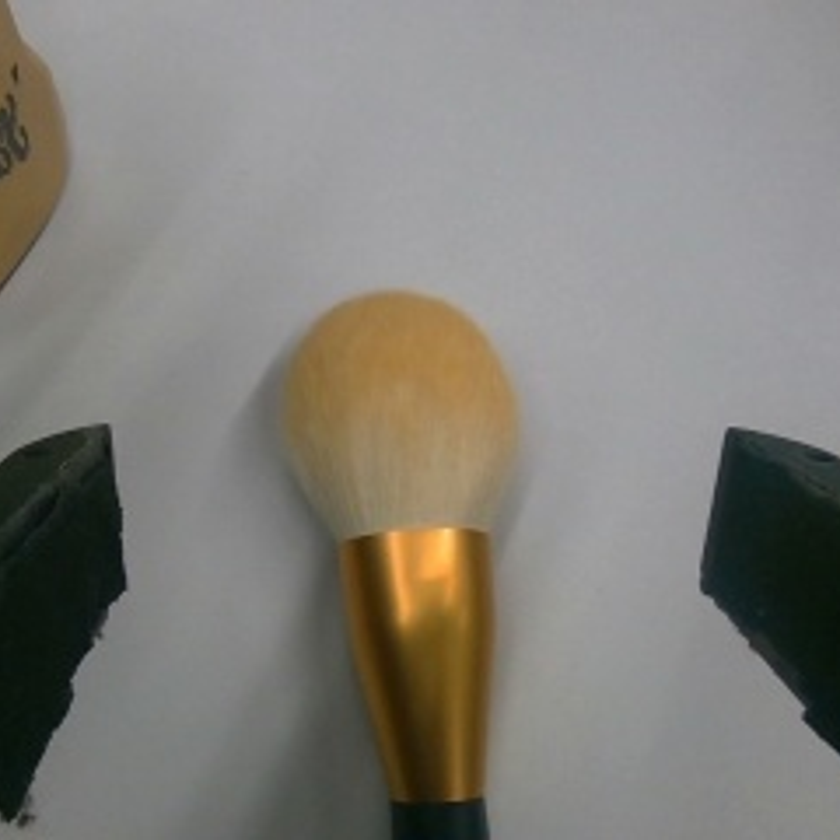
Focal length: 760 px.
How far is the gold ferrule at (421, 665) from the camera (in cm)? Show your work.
Real size ≈ 2.3 cm
Opposite edges: (358, 665), (488, 665)
Apparent size = 488 - 358 = 130 px
Distance from the camera = focal length × real size / apparent size = 760 × 2.3 / 130 = 13.4 cm
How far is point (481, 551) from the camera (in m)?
0.142
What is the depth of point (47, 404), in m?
0.173
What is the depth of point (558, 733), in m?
0.150
